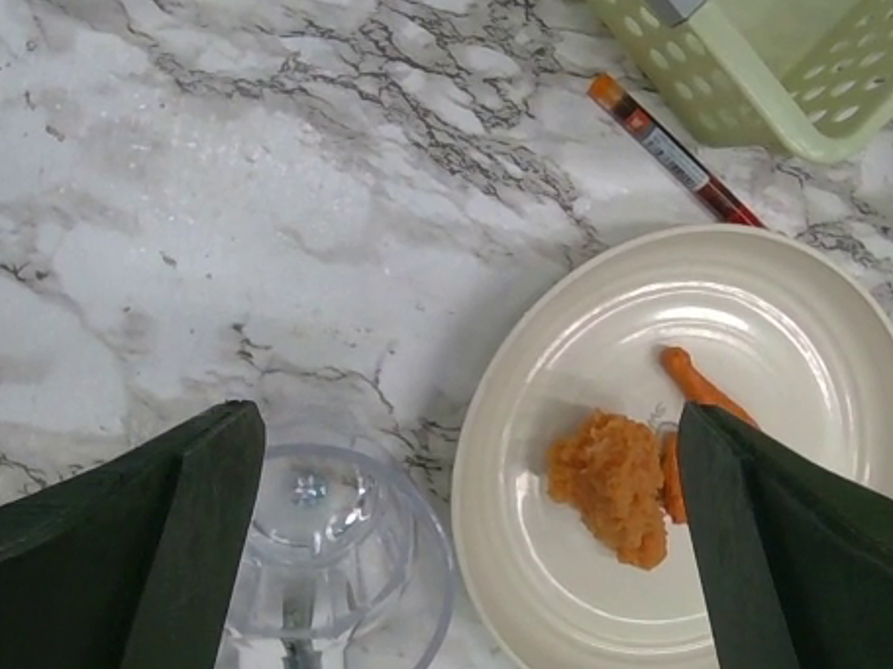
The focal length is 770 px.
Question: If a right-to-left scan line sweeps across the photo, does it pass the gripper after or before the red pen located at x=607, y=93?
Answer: After.

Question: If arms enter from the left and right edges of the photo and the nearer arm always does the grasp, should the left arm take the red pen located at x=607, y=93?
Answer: No.

